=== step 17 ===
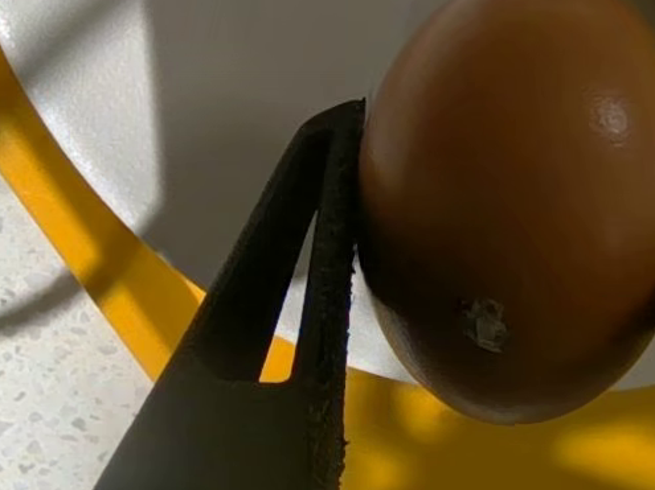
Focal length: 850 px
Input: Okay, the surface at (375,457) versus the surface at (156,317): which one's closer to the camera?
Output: The surface at (156,317)
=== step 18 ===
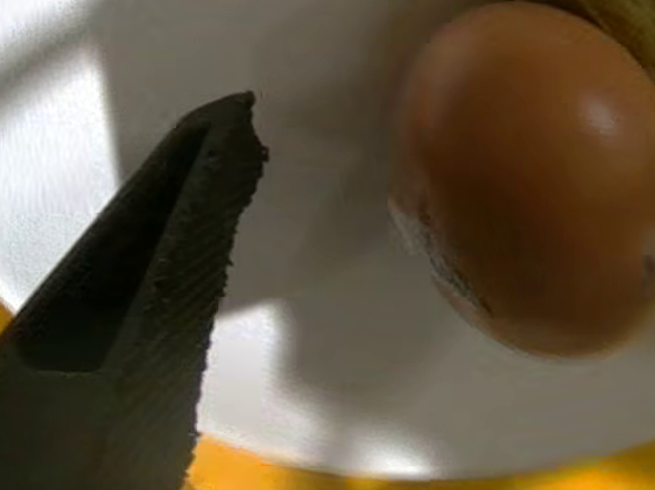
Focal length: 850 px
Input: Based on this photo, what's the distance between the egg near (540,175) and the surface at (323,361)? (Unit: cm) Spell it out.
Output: Seven centimetres
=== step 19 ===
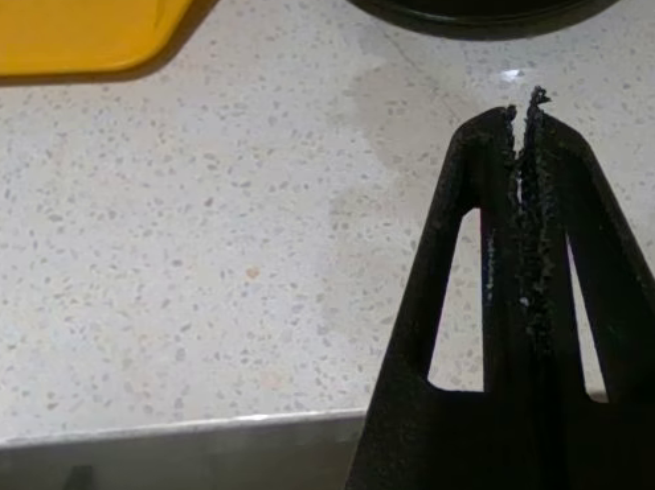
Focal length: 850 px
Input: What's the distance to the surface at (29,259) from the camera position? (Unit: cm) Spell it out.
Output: Thirty-six centimetres
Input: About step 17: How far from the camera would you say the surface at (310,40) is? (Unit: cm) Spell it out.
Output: Thirteen centimetres
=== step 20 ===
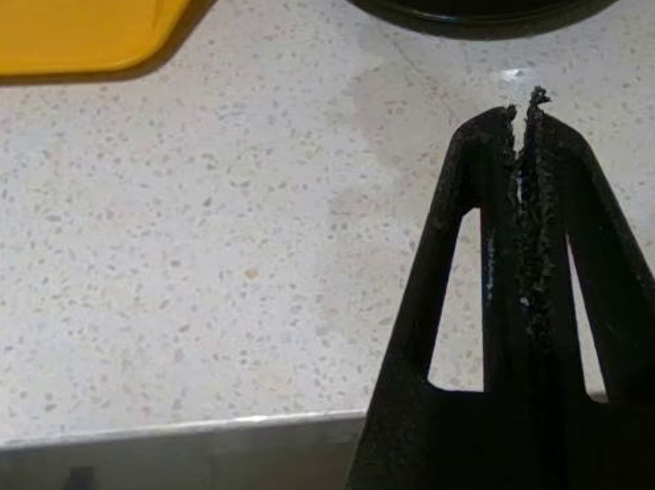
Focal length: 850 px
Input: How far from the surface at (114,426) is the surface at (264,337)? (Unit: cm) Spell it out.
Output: Six centimetres
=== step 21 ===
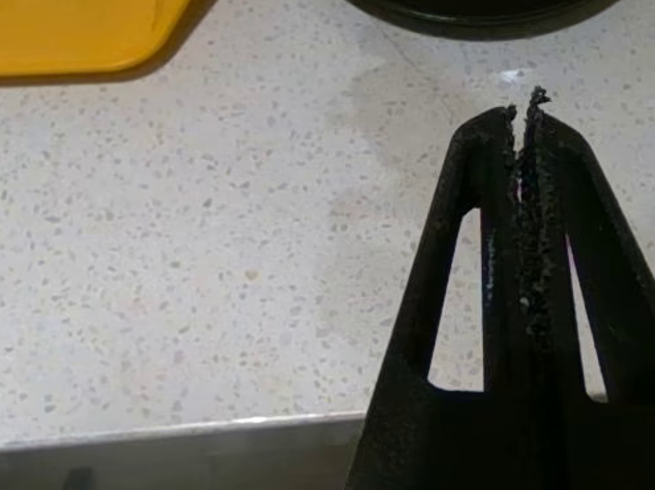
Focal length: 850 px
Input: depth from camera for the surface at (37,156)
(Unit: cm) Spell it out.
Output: Thirty-nine centimetres
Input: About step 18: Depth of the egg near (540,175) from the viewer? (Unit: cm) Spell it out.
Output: Ten centimetres
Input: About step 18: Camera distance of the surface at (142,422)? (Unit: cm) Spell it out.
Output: Eight centimetres
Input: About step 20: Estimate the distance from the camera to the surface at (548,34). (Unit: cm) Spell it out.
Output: Forty centimetres
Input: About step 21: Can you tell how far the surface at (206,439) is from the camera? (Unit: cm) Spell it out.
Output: Thirty-three centimetres
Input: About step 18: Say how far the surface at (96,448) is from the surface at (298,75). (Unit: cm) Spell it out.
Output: Seven centimetres
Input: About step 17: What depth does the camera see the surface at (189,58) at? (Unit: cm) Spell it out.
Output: Thirteen centimetres
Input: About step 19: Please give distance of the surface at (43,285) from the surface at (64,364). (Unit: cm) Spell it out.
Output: Four centimetres
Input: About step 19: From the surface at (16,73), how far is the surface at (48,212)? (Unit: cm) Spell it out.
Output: Seven centimetres
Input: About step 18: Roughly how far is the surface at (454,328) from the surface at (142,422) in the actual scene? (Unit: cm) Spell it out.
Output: Nine centimetres
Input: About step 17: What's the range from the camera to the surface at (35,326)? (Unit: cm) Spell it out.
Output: Eighteen centimetres
